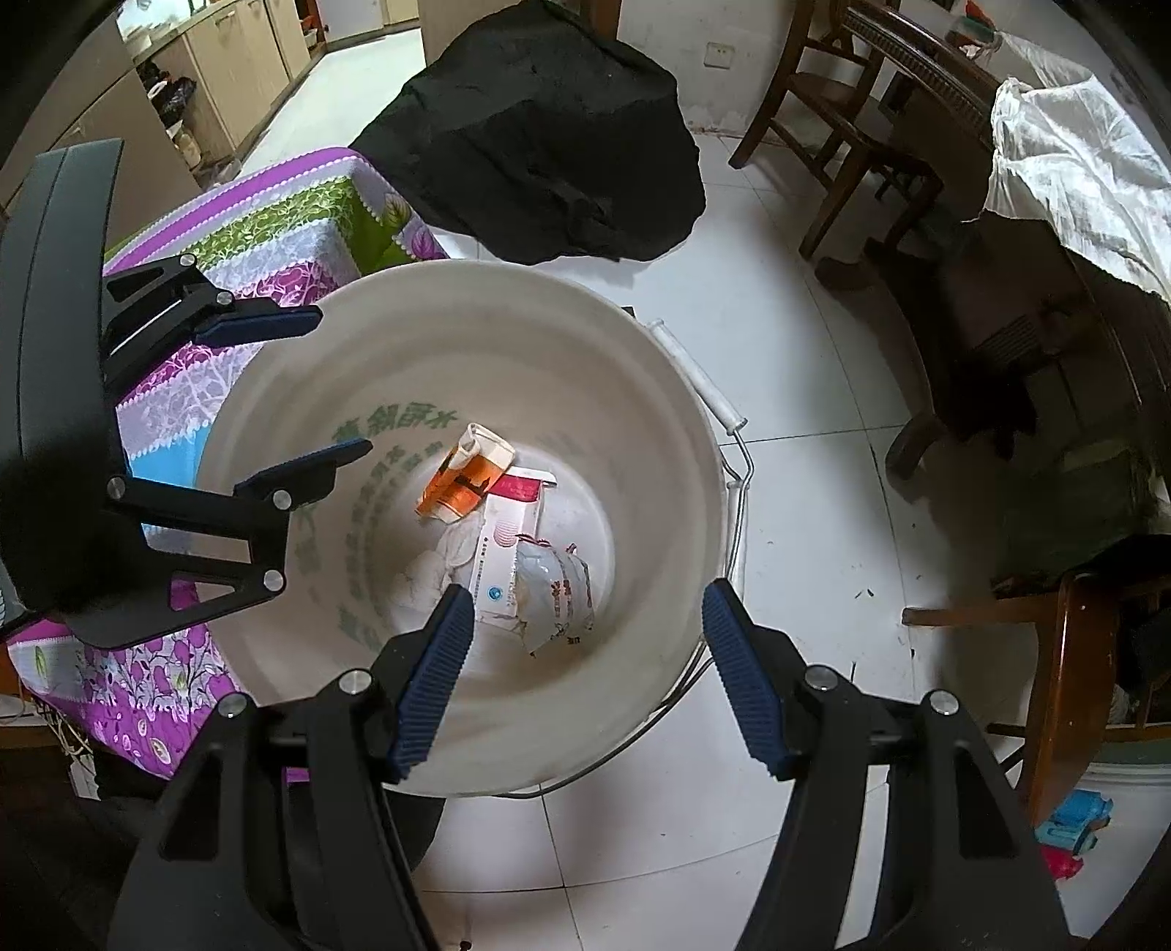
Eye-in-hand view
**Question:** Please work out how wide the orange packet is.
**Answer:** I'd estimate 1.8 inches.

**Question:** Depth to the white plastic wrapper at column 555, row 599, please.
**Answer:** That's 12.3 inches.

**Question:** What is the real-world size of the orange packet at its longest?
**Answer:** Around 3.4 inches long.

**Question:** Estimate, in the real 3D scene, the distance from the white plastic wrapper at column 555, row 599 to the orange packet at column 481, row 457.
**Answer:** Straight line: 5.2 inches.

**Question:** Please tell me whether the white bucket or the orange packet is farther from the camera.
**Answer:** It would be the orange packet.

